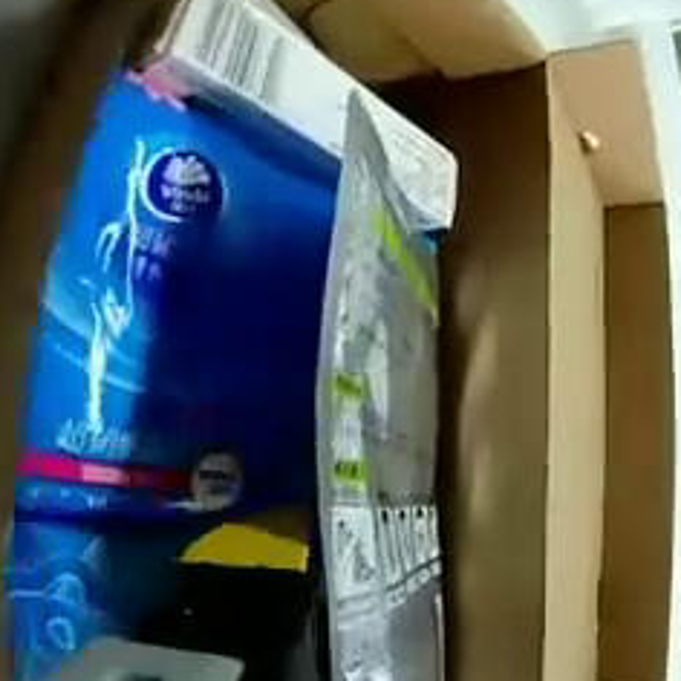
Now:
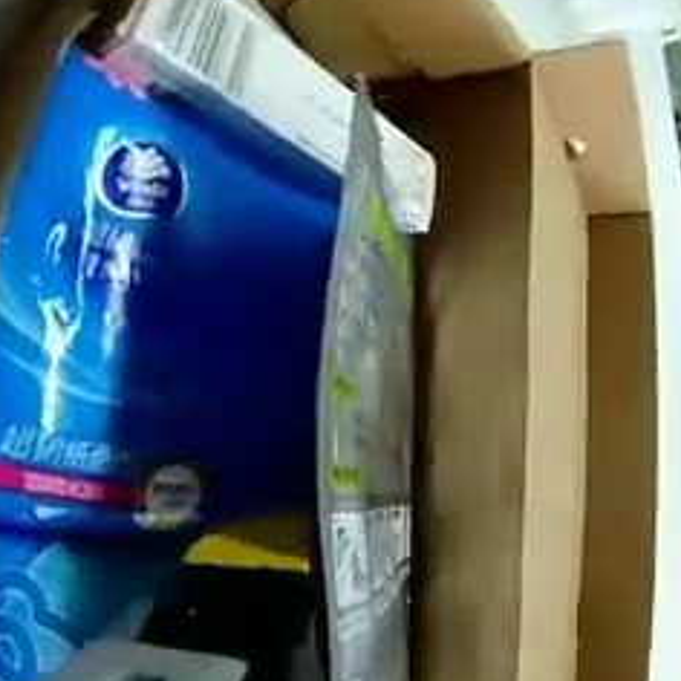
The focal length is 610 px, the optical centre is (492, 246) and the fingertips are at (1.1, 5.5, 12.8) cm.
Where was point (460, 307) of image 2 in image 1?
[489, 299]
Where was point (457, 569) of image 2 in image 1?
[486, 555]
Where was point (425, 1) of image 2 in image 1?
[444, 6]
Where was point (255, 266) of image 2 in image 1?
[288, 264]
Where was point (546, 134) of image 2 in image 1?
[562, 130]
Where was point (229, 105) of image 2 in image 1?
[260, 111]
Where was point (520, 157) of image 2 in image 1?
[538, 153]
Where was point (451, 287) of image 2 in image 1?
[480, 280]
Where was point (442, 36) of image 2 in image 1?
[461, 38]
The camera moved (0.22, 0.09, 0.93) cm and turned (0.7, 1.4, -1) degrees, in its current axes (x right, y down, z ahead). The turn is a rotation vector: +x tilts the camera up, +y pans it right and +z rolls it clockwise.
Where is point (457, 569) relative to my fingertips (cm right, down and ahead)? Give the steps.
Same point in image 1: (486, 555)
Lens distortion: too large to triangulate
Depth ≈ 18.0 cm
Right of the camera ≈ -1.2 cm
Down from the camera ≈ 10.7 cm
Offset = (right, down, depth) - fingertips = (-1.2, 10.7, 18.0) - (1.1, 5.5, 12.8) = (-2.3, 5.2, 5.2) cm
Would closing now pinch that exact spot? no
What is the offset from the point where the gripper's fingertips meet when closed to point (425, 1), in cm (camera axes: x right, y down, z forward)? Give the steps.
Same point in image 1: (444, 6)
Lens distortion: too large to triangulate
Depth ≈ 21.0 cm
Right of the camera ≈ -2.5 cm
Down from the camera ≈ -9.0 cm
Offset = (right, down, depth) - fingertips = (-2.5, -9.0, 21.0) - (1.1, 5.5, 12.8) = (-3.6, -14.5, 8.2) cm
Would closing now pinch that exact spot? no
